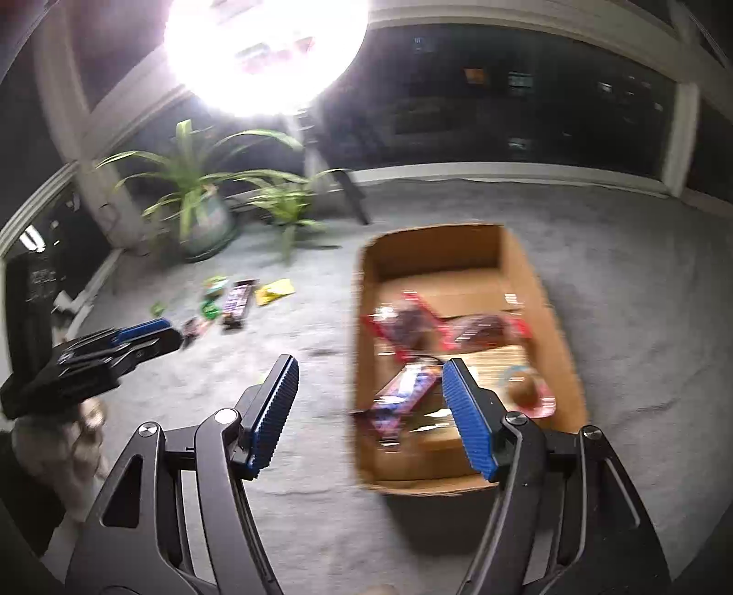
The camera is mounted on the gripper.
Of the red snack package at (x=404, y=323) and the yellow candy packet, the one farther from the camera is the yellow candy packet.
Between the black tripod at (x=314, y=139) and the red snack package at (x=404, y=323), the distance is 29.0 cm.
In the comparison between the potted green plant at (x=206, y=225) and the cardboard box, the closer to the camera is the cardboard box.
